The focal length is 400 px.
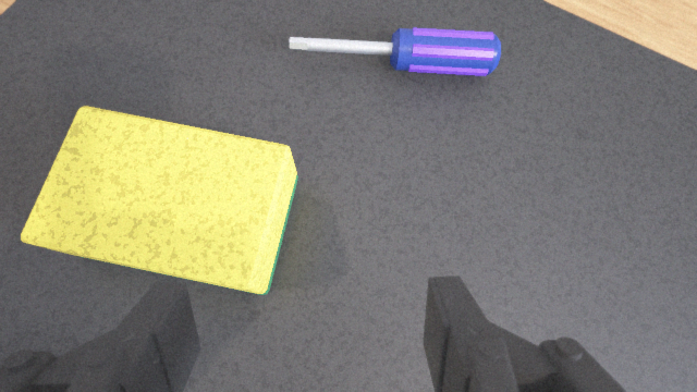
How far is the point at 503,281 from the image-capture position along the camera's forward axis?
0.640 ft

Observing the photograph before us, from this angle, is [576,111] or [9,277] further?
[576,111]

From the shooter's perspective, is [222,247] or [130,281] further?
[130,281]

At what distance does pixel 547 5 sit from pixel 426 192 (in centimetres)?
14.6

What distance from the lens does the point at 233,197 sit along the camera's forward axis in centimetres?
16.6

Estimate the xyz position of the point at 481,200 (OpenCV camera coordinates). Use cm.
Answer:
(6.9, 0.3, 20.7)

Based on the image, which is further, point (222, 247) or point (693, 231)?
point (693, 231)

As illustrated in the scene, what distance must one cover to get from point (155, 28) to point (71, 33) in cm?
4.8

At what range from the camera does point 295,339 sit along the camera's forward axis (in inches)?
7.28

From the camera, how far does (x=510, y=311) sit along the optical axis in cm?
19.1

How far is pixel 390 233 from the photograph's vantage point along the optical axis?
0.20m

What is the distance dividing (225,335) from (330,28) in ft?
0.58

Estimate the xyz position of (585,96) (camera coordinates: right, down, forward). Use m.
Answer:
(0.134, -0.056, 0.227)

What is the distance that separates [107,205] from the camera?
0.16 metres

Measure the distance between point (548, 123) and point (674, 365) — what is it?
0.13m

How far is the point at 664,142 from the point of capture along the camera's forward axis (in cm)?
22.0

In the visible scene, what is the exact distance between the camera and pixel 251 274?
6.18 inches

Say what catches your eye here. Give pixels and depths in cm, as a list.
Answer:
- sponge [167, 199]: 16.5 cm
- screwdriver [422, 50]: 20.9 cm
